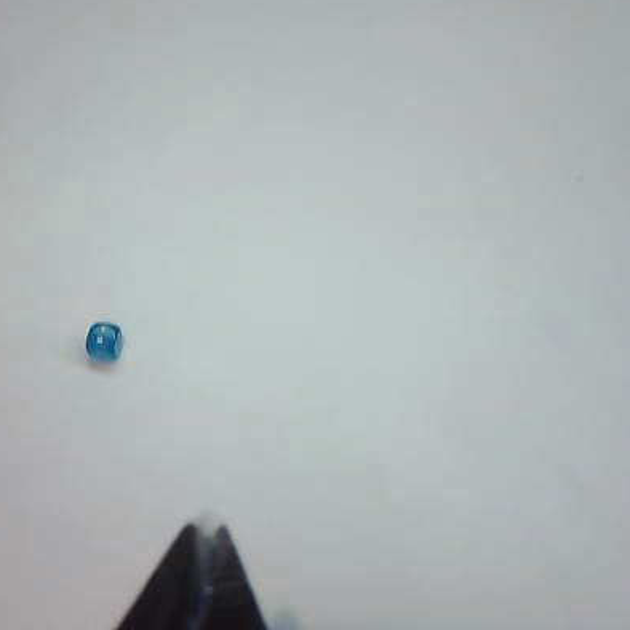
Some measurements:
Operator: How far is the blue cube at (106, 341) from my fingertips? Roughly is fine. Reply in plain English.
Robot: The distance from the fingertips to the blue cube at (106, 341) is 20 cm.
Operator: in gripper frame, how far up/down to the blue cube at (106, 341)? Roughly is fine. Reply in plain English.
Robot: The gripper's vertical error to the blue cube at (106, 341), expressed in its own frame, is 10 cm down.
